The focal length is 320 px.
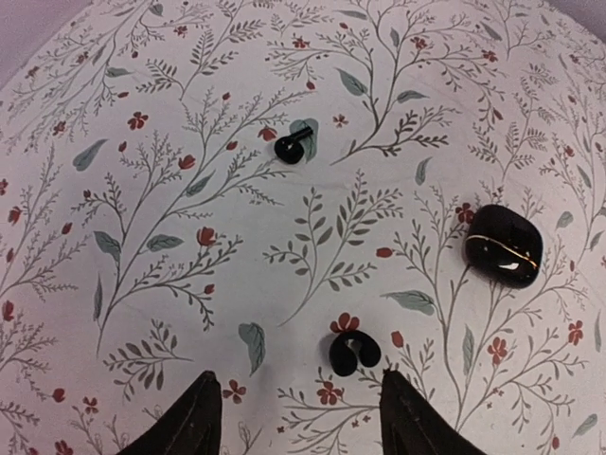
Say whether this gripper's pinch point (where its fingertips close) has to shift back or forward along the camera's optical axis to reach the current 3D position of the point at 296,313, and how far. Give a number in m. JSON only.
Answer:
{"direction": "forward", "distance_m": 0.073}

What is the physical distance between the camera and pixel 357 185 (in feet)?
0.632

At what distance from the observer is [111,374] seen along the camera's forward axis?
0.151m

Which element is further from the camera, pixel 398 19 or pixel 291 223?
pixel 398 19

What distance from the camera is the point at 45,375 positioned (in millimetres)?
147

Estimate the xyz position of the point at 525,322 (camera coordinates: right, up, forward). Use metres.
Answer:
(0.142, -0.063, 0.163)

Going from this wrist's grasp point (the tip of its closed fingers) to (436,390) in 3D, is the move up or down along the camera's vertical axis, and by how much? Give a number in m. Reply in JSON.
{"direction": "down", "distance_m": 0.040}

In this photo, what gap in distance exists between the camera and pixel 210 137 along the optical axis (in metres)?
0.203

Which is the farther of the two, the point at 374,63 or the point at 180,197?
the point at 374,63

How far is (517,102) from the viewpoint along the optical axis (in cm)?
22.4

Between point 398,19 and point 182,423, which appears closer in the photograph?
point 182,423

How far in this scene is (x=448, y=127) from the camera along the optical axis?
21.1cm

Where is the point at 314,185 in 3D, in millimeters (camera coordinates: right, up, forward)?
(9, 23, 192)

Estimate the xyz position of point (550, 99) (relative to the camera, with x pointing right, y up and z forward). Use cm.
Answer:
(24.1, 11.9, 23.0)

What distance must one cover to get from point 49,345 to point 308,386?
165mm

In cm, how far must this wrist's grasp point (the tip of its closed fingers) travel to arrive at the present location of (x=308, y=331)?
7.0

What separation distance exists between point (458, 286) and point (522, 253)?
0.141ft

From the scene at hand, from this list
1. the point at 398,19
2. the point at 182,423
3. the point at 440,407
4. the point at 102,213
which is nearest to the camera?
the point at 182,423

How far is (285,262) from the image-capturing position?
0.176 metres

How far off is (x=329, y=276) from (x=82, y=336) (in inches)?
6.06

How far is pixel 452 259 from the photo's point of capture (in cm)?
17.7

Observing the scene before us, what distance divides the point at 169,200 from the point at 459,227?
0.181 metres

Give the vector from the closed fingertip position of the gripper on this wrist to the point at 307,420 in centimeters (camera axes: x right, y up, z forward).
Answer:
(0.3, -5.1, 5.3)

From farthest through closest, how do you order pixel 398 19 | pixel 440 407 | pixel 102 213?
1. pixel 398 19
2. pixel 102 213
3. pixel 440 407

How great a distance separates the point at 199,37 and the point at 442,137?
21.7 cm

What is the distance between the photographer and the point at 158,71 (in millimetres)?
227

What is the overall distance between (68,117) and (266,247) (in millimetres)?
206
